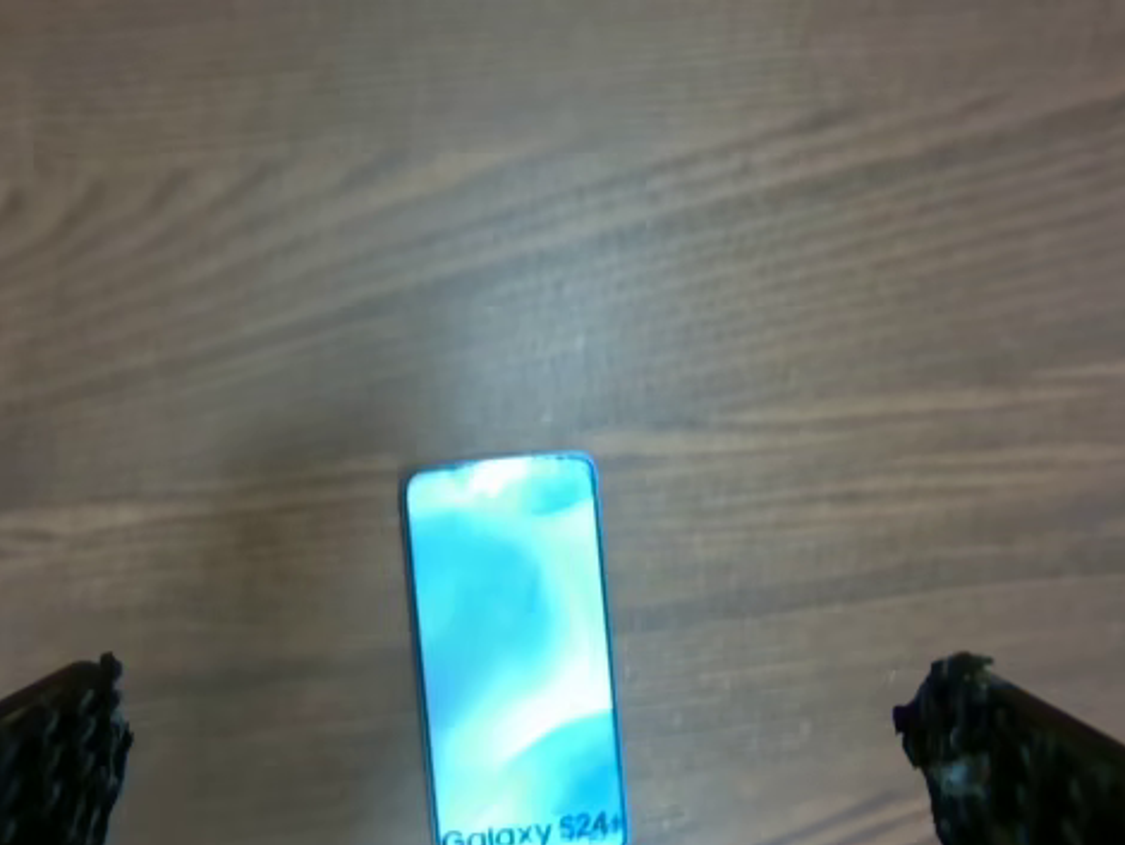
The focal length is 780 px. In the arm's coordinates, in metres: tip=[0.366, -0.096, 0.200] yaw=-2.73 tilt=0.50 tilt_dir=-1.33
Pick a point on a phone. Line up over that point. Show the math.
Phone: pixel (501, 513)
Spot straight below the gripper: (441, 539)
Gap right in the picture ≈ 0.023 m
Gap up in the picture ≈ 0.010 m
Picture right, in the arm's axes = (cos(yaw), sin(yaw)) = (cos(-2.73), sin(-2.73)) = (-0.916, -0.400)
Picture up, in the arm's axes = (-sin(yaw), cos(yaw)) = (0.400, -0.916)
Move = gap right × picture right + gap up × picture up = 0.023 × (-0.916, -0.400) + 0.010 × (0.400, -0.916) = (-0.017, -0.018) m
Goal = tip + move = (0.366, -0.096) + (-0.017, -0.018) = (0.349, -0.114) m
Distance to move = √((-0.017)² + (-0.018)²) = 0.025 m
Lined up to begin with (within 0.02 m)? 0.025 ≥ 0.02, so no
